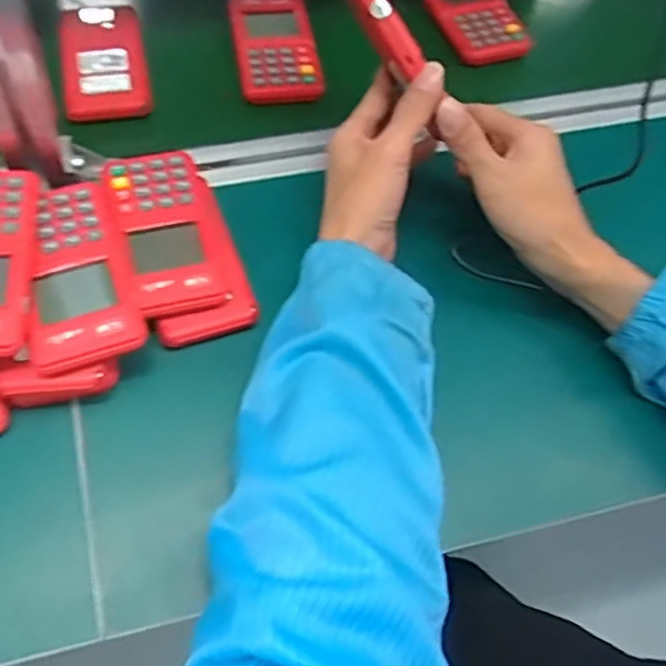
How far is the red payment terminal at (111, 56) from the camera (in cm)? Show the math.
Edge pixels: (105, 6), (105, 121)
Physical size ≈ 9.8 cm
Apparent size = 121 − 6 = 115 px
Focal length ≈ 670 px
Depth = focal length × physical size / apparent size = 670 × 9.8 / 115 = 57.1 cm
